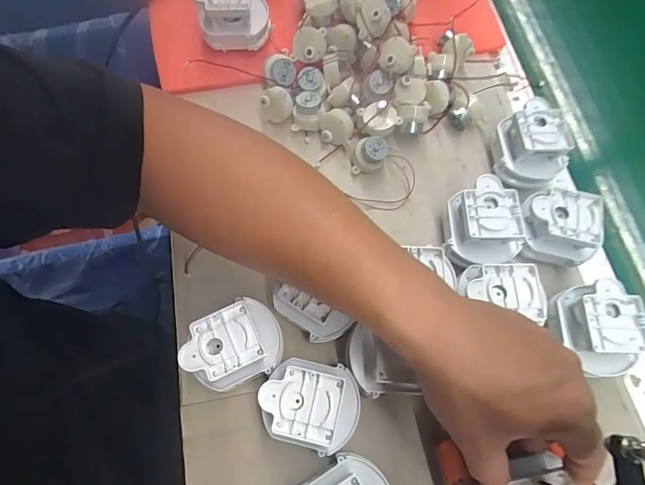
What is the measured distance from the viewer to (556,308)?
1.029ft

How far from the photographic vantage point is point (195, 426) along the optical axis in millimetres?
310

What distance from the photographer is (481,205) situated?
1.064 ft

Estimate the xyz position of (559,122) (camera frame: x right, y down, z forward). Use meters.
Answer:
(0.213, -0.107, 0.355)

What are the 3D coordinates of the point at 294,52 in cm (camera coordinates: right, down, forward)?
(-2.9, -19.1, 40.3)

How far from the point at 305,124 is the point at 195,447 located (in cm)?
30.1

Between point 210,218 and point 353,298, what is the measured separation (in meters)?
0.103

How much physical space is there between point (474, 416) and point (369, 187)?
231mm

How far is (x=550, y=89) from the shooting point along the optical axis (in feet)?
1.431

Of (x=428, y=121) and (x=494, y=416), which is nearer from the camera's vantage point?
(x=494, y=416)

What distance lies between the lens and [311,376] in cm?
27.6

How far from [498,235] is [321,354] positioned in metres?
0.173

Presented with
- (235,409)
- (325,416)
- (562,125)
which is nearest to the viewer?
(325,416)

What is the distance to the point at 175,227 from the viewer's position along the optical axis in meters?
0.278

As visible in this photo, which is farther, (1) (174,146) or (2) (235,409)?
(2) (235,409)

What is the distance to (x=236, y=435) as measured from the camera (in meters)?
0.309

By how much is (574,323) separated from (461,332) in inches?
6.44

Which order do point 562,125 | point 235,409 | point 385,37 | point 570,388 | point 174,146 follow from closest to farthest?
point 570,388
point 174,146
point 235,409
point 562,125
point 385,37

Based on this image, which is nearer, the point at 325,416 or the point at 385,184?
the point at 325,416

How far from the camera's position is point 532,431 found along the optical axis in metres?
0.207

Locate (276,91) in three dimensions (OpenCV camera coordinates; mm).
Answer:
(-44, -146, 386)

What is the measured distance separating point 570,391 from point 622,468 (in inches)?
1.44

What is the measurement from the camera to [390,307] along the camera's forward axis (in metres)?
0.205
